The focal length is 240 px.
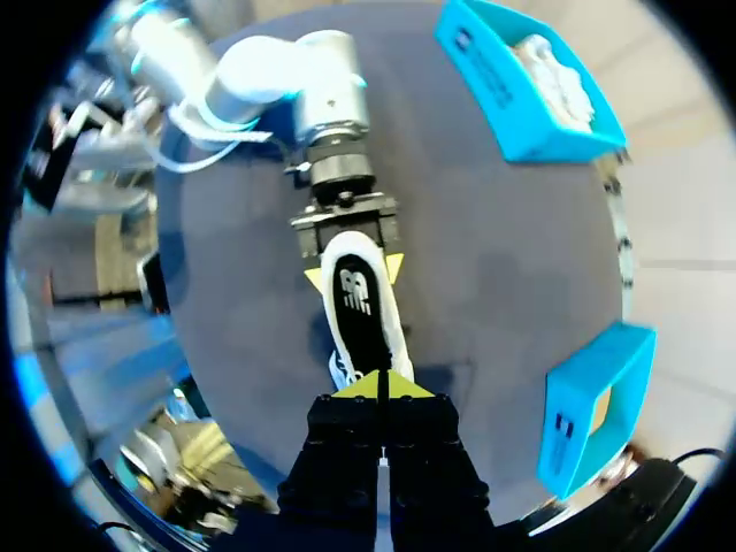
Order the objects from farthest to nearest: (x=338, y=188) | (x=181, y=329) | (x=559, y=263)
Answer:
(x=559, y=263) → (x=181, y=329) → (x=338, y=188)

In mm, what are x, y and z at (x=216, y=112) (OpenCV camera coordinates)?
(-200, -204, 180)

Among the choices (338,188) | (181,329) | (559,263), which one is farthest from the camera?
(559,263)

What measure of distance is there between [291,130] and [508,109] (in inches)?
13.92

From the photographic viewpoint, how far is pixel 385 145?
33.0 cm

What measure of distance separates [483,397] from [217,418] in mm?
490

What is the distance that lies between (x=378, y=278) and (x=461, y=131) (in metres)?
0.301

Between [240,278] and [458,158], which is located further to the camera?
[458,158]

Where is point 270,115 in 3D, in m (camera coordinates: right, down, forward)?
(-0.193, -0.285, 0.305)

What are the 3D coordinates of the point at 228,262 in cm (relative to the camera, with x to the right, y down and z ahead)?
(-23.8, -3.1, 31.2)

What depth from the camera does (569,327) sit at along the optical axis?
38.4 centimetres

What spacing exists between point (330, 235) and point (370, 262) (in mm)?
115

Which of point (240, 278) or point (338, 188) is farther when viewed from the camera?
point (240, 278)

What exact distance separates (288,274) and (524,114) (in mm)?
430

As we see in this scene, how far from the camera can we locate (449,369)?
35.8 cm

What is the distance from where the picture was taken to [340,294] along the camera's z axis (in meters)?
0.294

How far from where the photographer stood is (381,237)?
0.312 m

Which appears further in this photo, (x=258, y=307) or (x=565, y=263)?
(x=565, y=263)

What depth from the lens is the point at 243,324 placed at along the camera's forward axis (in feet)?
1.047

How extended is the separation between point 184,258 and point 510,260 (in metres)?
0.544

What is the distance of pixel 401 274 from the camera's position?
0.342 metres

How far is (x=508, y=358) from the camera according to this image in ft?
1.211

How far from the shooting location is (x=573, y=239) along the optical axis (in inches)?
14.79
